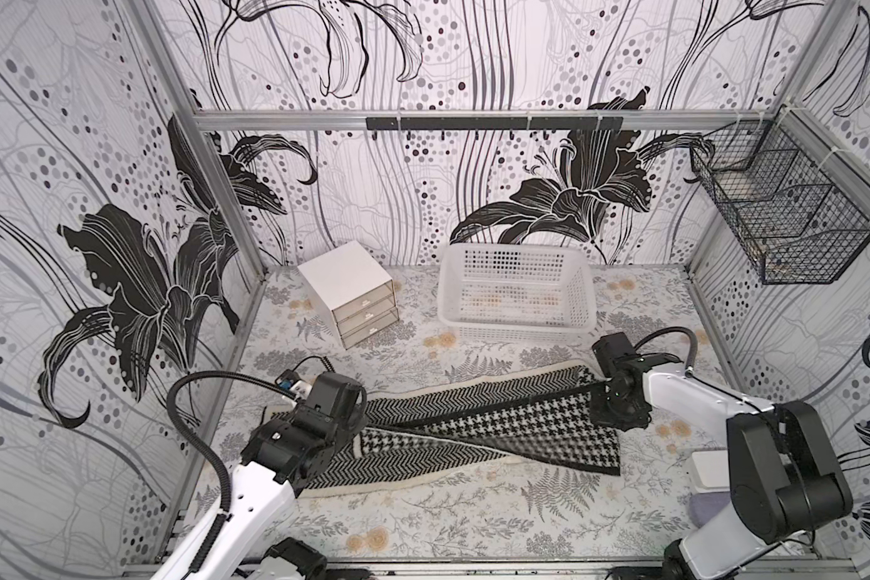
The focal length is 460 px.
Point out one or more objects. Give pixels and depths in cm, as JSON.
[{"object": "white plastic perforated basket", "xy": [490, 293], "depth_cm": 116.8}, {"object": "small white drawer cabinet", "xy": [358, 298], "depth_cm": 99.7}]
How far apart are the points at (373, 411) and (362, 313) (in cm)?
22.2
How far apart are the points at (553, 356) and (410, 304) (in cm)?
37.5
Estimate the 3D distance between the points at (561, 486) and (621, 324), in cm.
43.9
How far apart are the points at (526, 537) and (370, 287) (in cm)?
58.9
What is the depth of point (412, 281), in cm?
120.3
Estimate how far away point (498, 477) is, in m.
0.884
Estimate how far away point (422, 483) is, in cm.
86.4
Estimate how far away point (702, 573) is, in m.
0.623
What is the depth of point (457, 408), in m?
0.964
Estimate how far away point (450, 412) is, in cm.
95.8
